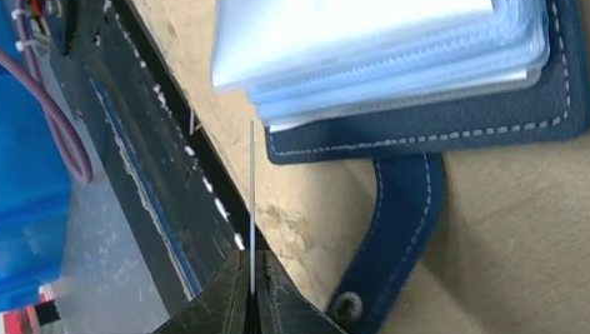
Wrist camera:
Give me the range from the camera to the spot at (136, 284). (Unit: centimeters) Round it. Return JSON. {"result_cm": 36}
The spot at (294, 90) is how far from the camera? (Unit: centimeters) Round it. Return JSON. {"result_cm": 15}
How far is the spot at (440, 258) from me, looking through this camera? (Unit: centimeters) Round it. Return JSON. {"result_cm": 15}
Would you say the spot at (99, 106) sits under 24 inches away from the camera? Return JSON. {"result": true}
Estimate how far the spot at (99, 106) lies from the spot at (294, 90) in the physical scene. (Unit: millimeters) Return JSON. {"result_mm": 234}
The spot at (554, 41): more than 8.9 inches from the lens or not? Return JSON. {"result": false}
